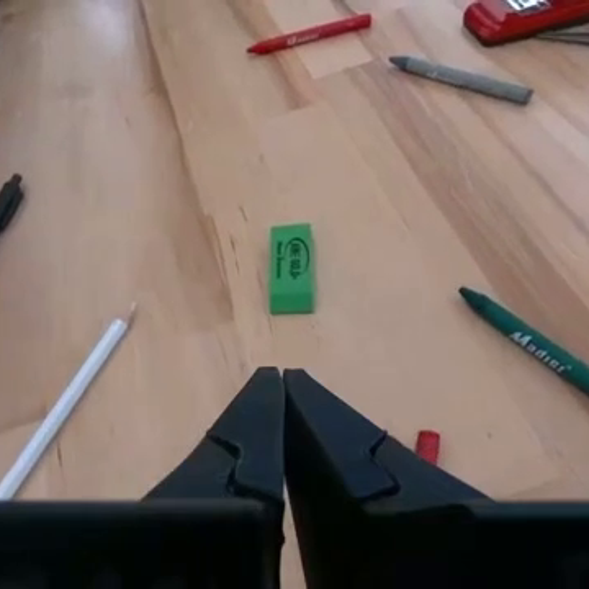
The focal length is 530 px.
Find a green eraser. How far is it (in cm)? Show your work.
Pixel: (292, 275)
Edge pixels: (270, 269), (314, 269)
Size in the image = 314 - 270 = 44 px
Real size ~ 2.1 cm
Depth = focal length * real size / size in the image = 530 * 2.1 / 44 = 25.3 cm
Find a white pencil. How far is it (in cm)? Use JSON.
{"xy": [54, 419], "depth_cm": 22.8}
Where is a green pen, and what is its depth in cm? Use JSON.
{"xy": [542, 349], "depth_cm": 20.2}
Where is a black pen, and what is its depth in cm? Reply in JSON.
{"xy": [12, 195], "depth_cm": 32.6}
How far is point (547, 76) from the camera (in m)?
0.30
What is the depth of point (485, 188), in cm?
26.1
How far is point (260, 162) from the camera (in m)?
0.31
